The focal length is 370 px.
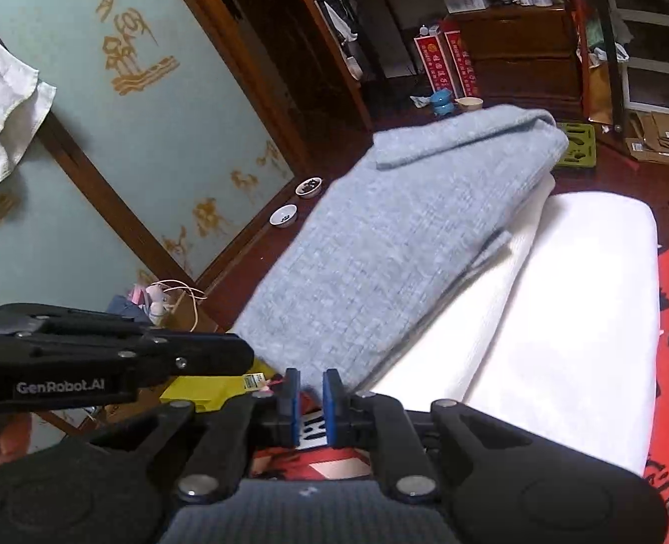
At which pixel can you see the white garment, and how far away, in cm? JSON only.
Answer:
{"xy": [511, 278], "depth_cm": 20.4}

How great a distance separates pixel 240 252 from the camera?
149.2cm

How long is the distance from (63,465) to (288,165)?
164.9 centimetres

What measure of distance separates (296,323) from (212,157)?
4.293 ft

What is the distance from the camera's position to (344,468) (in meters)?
0.218

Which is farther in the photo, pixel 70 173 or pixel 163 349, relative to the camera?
pixel 70 173

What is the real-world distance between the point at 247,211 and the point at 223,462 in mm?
1517

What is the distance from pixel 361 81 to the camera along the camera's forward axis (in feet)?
5.581

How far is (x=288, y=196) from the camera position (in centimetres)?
161.2

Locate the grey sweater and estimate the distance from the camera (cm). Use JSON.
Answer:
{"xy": [402, 239], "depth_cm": 19.7}

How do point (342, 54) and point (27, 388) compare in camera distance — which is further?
point (342, 54)

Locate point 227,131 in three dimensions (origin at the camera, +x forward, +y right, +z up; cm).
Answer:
(135.1, -41.6, 56.2)

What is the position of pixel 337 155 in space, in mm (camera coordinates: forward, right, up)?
(1757, 20, 572)

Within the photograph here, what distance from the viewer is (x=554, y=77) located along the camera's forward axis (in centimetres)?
112.5

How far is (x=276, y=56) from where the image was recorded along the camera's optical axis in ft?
7.414

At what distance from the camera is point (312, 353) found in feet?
0.610

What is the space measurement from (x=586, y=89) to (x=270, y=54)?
2.062 meters

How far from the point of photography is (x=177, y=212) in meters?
1.280

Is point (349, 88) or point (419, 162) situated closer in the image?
point (419, 162)
